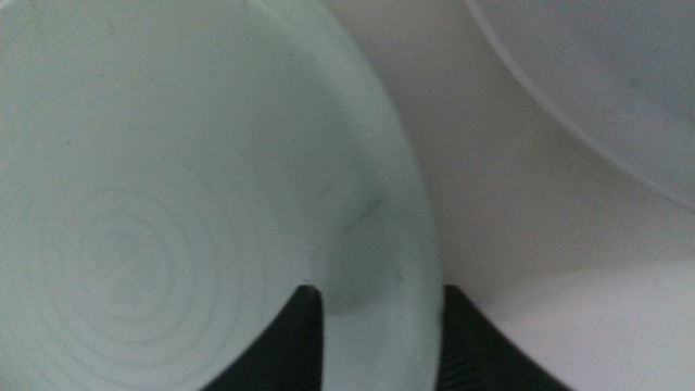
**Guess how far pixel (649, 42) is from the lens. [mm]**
Depth: 109 mm.

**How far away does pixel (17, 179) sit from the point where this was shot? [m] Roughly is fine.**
Estimated at 0.14 m.

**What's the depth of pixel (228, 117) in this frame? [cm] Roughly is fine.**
12 cm, roughly.

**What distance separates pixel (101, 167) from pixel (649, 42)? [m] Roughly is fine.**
I'd say 0.14 m.

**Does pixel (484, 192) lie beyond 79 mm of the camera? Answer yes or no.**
yes

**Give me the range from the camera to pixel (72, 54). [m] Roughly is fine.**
Approximately 0.13 m.

